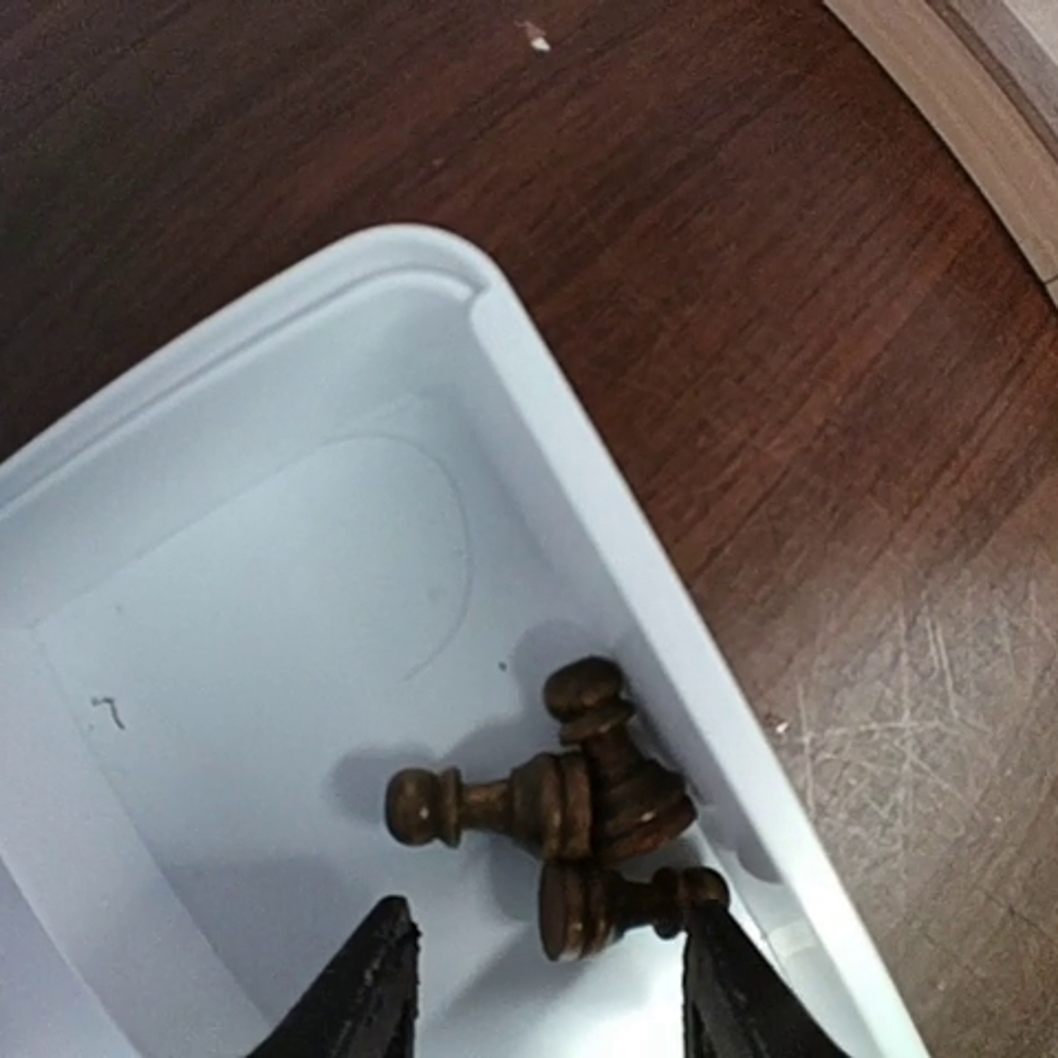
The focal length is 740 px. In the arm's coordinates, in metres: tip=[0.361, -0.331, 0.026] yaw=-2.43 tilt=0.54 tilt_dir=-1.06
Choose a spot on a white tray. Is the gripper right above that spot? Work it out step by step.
White tray: at (300, 563)
Where the gripper would land: (552, 935)
Error right in the picture: about -0.036 m
Error up in the picture: about 0.052 m
Picture right, in the arm's axes = (cos(yaw), sin(yaw)) = (cos(-2.43), sin(-2.43)) = (-0.757, -0.653)
Picture up, in the arm's axes = (-sin(yaw), cos(yaw)) = (0.653, -0.757)
Move = error right * picture right + error up * picture up = -0.036 * (-0.757, -0.653) + 0.052 * (0.653, -0.757) = (0.061, -0.016) m
Target = tip + move = (0.361, -0.331) + (0.061, -0.016) = (0.422, -0.347) m
Length of the move = sqrt(0.061^2 + (-0.016)^2) = 0.063 m
Lined up (within 0.02 m)? 0.063 >= 0.02, so no
